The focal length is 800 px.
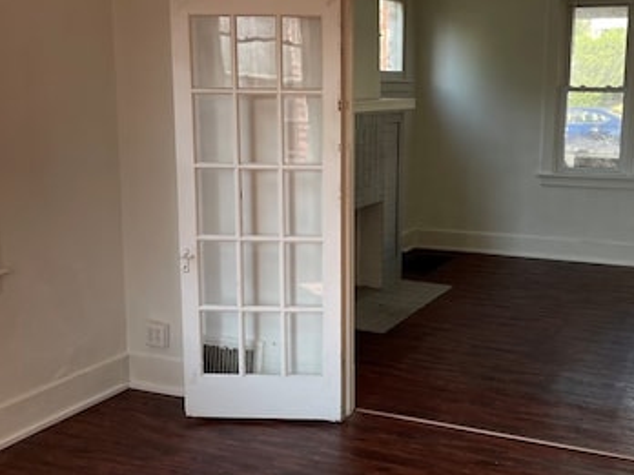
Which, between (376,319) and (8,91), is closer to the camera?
(8,91)

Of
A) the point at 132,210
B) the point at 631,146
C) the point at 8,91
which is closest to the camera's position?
the point at 8,91

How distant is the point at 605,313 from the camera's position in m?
5.51

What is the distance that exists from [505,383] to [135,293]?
79.9 inches

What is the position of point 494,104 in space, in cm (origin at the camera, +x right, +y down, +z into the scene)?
(165, -123, 727)

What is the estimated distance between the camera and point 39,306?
376 cm

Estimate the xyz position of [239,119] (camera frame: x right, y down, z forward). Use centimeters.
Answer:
(-35, -54, 368)

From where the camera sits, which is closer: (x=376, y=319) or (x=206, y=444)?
(x=206, y=444)

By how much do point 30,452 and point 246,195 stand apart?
1.47 metres

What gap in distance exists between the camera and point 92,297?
13.3 feet

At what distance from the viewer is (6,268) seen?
3.56 meters

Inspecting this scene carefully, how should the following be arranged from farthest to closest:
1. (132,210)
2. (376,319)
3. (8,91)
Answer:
(376,319) → (132,210) → (8,91)

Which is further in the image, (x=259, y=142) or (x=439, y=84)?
(x=439, y=84)

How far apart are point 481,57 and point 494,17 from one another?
1.22 ft

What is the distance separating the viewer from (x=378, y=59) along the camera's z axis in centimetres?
609

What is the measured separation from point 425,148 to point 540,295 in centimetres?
222

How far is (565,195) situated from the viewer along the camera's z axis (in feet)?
23.3

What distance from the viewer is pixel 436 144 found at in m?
7.60

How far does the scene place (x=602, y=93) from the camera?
6.85 meters

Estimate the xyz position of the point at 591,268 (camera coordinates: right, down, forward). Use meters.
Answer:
(2.40, 0.27, 6.83)

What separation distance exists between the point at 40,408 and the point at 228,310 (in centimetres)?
96

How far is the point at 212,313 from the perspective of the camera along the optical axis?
12.9 feet

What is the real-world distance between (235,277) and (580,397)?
188 cm
